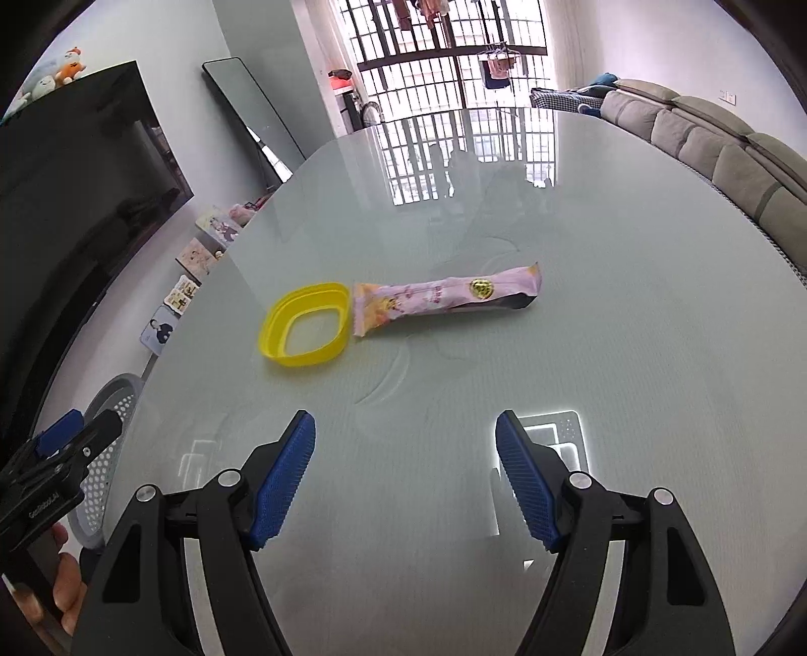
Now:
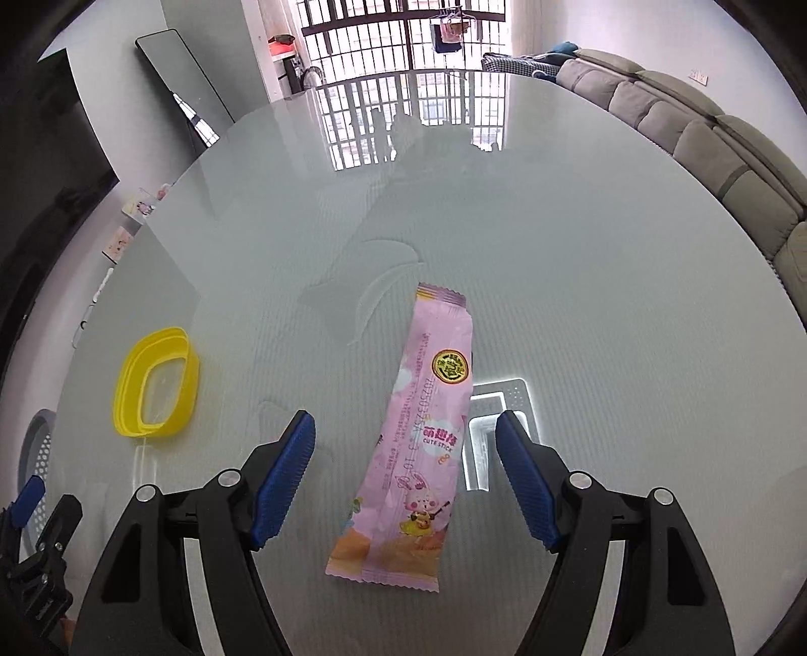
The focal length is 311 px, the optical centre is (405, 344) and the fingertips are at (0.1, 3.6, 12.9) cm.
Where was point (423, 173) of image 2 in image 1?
[481, 210]
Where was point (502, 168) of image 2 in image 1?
[556, 204]
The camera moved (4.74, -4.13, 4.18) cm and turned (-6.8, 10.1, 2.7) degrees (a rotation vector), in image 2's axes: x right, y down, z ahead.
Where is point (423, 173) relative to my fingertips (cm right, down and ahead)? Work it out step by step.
Match in image 1: (481, 210)
Lens distortion: too large to triangulate
Estimated depth ≈ 25.5 cm
Right of the camera ≈ 1.7 cm
Down from the camera ≈ -15.8 cm
Offset = (right, down, depth) - fingertips = (1.7, -15.8, 25.5) - (0.1, 3.6, 12.9) = (1.6, -19.4, 12.6) cm
Between the fingers? no
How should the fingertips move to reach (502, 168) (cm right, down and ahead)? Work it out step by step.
Match in image 1: (556, 204)
Lens distortion: too large to triangulate
Estimated depth ≈ 25.3 cm
Right of the camera ≈ 9.4 cm
Down from the camera ≈ -16.9 cm
Offset = (right, down, depth) - fingertips = (9.4, -16.9, 25.3) - (0.1, 3.6, 12.9) = (9.3, -20.5, 12.4) cm
Between the fingers? no
